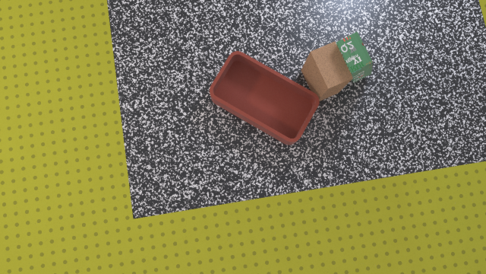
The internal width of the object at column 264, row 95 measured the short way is 9.5 centimeters.
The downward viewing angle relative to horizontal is 82 degrees.
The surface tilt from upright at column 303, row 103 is 90 degrees.
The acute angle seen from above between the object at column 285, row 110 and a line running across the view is 30 degrees.
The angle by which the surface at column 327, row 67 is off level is 0 degrees.
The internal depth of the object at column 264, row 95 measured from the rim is 3.8 centimeters.
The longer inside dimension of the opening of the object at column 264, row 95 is 18.6 centimeters.
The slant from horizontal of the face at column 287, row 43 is 0 degrees.
